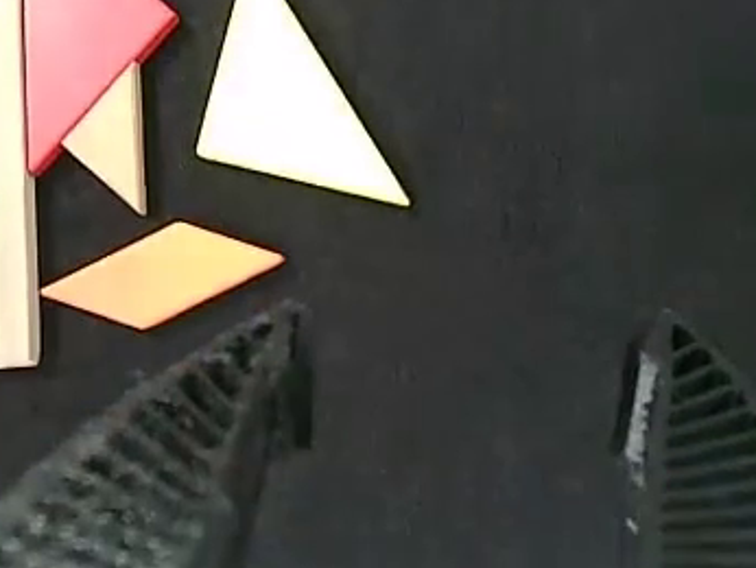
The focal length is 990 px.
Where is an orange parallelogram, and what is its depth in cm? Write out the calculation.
Location: (164, 274)
Endpoints: (144, 239), (181, 314)
Size in pixels = √((181 − 144)² + (314 − 239)²) = 84 px
True size ≈ 2.6 cm
Depth = focal length × true size / size in pixels = 990 × 2.6 / 84 = 30.6 cm
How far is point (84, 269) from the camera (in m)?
0.306
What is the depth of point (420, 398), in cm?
29.8
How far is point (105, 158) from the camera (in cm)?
30.6
